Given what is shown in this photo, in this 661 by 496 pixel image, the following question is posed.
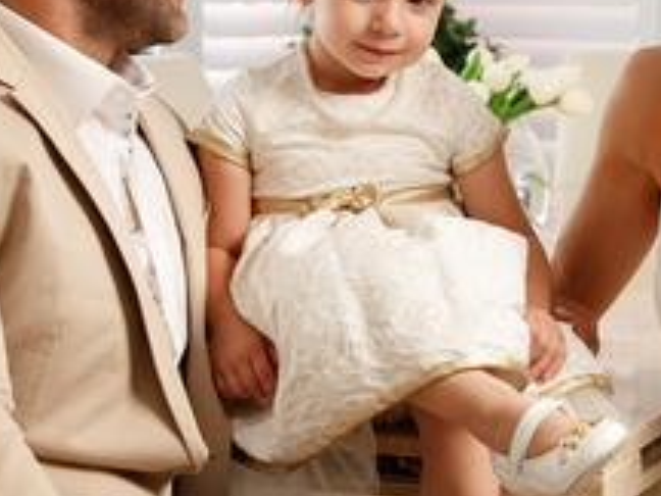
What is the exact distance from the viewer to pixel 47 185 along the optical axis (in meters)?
1.78

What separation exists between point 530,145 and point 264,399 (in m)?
1.75

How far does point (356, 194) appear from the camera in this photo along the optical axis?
2375 mm

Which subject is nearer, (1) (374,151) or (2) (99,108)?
(2) (99,108)

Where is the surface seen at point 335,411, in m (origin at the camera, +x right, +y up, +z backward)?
(0.00, -0.15, -2.08)

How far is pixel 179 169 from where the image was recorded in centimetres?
208

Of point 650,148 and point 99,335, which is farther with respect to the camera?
point 650,148

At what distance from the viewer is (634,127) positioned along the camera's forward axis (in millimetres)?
2275

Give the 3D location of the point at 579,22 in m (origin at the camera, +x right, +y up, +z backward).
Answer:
(0.56, 0.50, -5.06)

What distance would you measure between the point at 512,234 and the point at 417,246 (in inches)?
5.6

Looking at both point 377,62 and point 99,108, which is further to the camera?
point 377,62

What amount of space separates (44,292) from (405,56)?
776 millimetres

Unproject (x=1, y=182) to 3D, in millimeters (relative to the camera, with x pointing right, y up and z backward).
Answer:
(-253, 50, -1755)

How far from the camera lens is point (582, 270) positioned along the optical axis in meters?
2.38

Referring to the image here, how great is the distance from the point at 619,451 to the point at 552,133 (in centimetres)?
307

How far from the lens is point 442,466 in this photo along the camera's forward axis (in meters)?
2.12

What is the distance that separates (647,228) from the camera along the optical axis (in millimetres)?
2335

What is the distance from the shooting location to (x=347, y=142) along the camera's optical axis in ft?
7.95

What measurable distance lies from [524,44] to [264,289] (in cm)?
304

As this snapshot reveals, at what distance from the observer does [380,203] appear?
7.82 ft

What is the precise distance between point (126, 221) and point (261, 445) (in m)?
0.34
